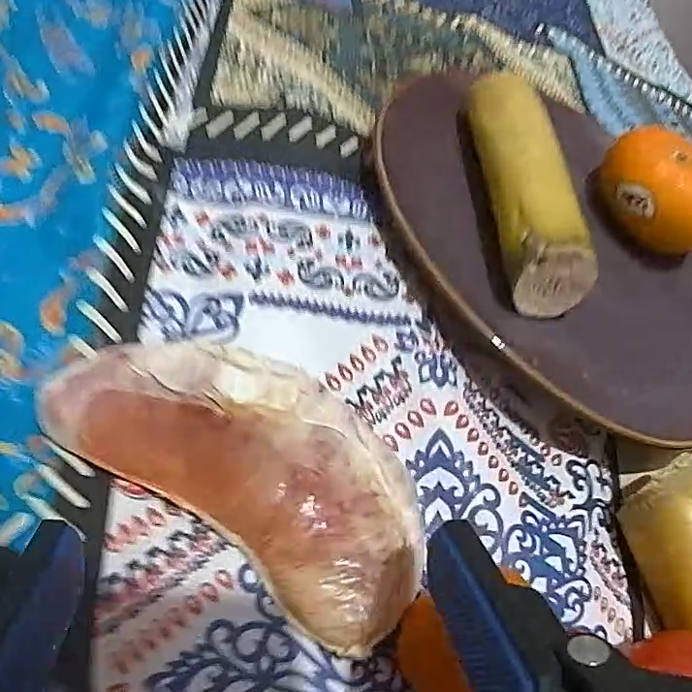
Q: Does dragging the dark round plate @ [643, 349] leftward take it away from the middle of the image? Format: JSON
A: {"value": "no"}
Q: Which of the pink pomelo segment @ [248, 469] or the orange @ [659, 185] would a ball rolled straight from the camera at constant speed take longer to hit, if aimed at each in turn? Format: JSON
A: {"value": "the orange"}
Q: If a waterline drawn on the image rose steadily from its bottom edge, which of the pink pomelo segment @ [248, 469] or the orange @ [659, 185] would it reach first? Format: JSON
A: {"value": "the pink pomelo segment"}
Q: A gripper sweeps horizontally across the image from the right edge to the left edge. Which does it pass first, the orange @ [659, 185] or the pink pomelo segment @ [248, 469]? Format: JSON
A: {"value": "the orange"}
